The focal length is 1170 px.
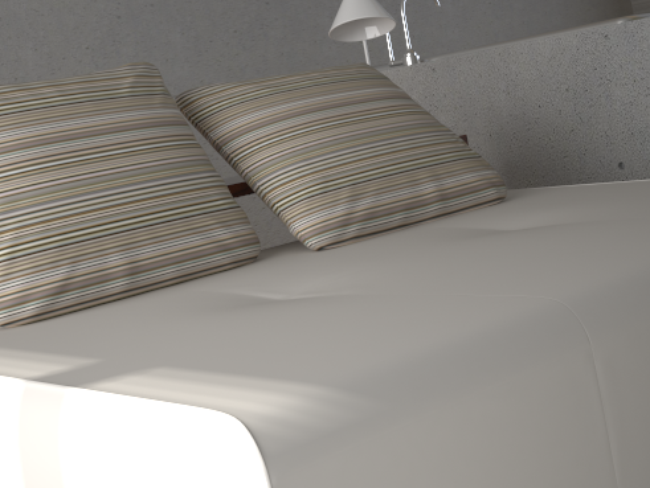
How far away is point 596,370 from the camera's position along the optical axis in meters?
1.96

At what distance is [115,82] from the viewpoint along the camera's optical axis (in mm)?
3153

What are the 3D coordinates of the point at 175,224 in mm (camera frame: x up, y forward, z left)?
(50, 2951, 376)

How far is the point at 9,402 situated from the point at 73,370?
122mm

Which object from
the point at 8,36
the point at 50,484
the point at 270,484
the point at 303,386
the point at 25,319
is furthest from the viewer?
the point at 8,36

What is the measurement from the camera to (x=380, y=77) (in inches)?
147

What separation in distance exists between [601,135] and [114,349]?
2.64 m

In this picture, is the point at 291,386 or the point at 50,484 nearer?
the point at 291,386

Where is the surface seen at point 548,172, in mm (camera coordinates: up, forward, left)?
(279, 4571, -863)

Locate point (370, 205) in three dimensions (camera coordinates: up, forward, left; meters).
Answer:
(0.11, 3.23, -0.12)

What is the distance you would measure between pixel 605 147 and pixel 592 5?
14.7 ft

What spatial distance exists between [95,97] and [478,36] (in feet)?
16.5

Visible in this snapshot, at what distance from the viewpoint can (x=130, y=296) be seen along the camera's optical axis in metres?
2.88

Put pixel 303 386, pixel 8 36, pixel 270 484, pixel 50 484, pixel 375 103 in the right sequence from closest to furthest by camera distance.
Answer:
pixel 270 484 → pixel 303 386 → pixel 50 484 → pixel 375 103 → pixel 8 36

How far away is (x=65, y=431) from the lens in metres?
1.90

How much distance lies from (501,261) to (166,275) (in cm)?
88

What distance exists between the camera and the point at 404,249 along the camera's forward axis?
290cm

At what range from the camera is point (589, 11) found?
849 cm

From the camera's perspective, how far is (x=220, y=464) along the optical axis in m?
1.57

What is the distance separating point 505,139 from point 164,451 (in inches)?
128

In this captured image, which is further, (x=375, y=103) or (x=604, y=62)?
(x=604, y=62)

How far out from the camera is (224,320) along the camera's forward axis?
2.31m

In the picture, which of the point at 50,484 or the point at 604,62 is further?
the point at 604,62
